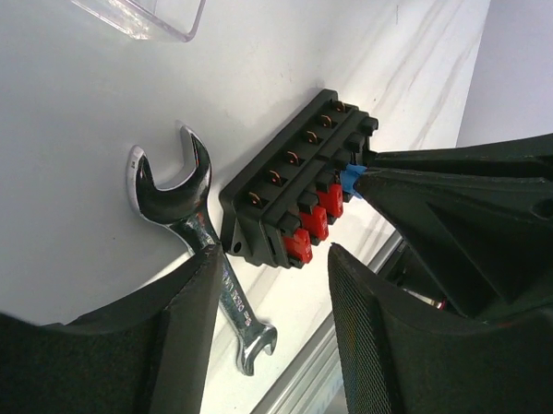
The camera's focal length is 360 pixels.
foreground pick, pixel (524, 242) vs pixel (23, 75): Pixel (23, 75).
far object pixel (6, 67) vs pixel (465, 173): Pixel (465, 173).
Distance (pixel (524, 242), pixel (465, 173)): 1.4 in.
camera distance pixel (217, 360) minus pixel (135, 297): 4.4 in.
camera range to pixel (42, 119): 3.7 in.
